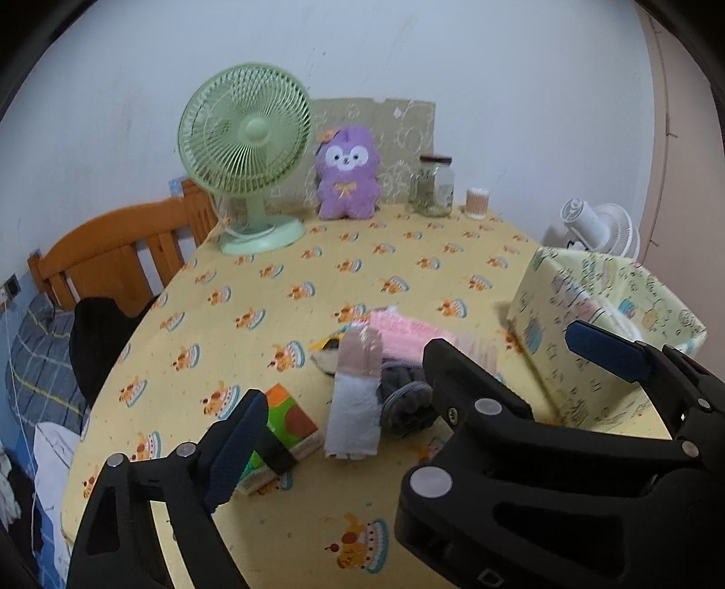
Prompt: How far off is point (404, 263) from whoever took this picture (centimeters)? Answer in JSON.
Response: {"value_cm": 40.2}

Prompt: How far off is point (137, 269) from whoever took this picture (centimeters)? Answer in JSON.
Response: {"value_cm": 61.8}

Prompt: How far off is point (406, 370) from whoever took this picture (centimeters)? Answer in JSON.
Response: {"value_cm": 20.1}

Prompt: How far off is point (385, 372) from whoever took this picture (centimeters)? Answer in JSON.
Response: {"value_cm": 19.7}

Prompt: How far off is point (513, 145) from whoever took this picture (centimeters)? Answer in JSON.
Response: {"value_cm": 58.5}

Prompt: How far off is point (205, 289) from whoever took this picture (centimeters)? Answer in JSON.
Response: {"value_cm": 35.9}

